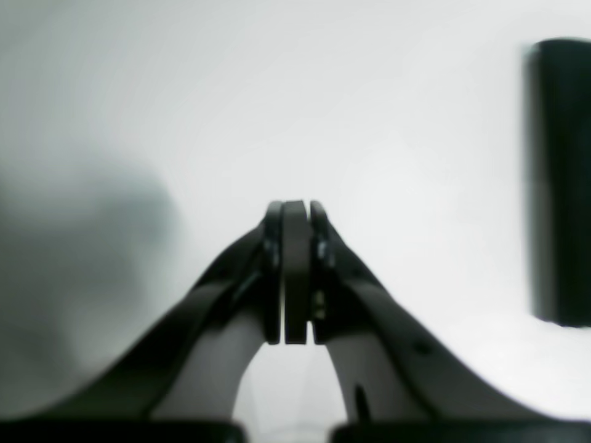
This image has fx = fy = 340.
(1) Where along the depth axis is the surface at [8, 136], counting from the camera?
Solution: ~9.3 inches
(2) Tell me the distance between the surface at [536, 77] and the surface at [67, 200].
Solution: ~12.7 inches
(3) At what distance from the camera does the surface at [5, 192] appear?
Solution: ~8.9 inches
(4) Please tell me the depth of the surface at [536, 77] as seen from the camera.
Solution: ~8.6 inches
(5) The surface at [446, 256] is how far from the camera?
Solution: ~7.8 inches
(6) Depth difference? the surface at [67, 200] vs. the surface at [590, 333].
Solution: ~1.5 inches
